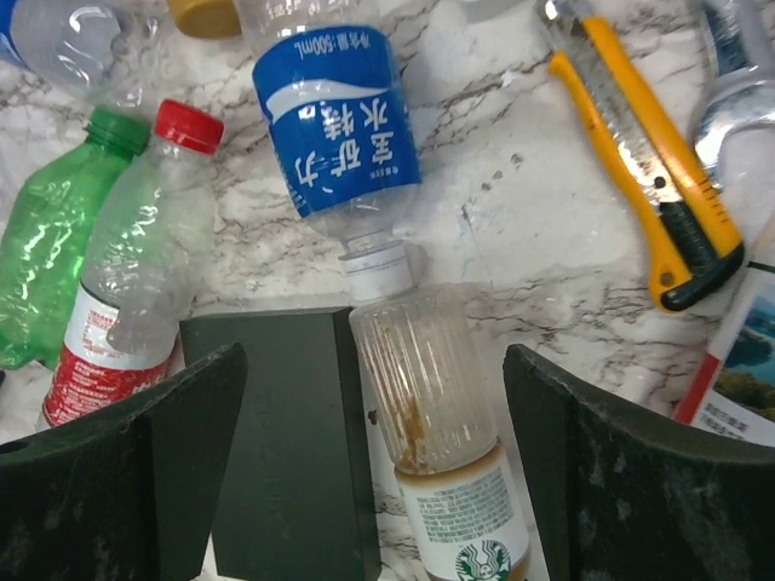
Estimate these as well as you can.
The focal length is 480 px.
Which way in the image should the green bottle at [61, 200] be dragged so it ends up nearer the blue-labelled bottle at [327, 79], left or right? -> right
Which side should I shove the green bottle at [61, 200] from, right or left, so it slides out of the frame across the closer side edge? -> right
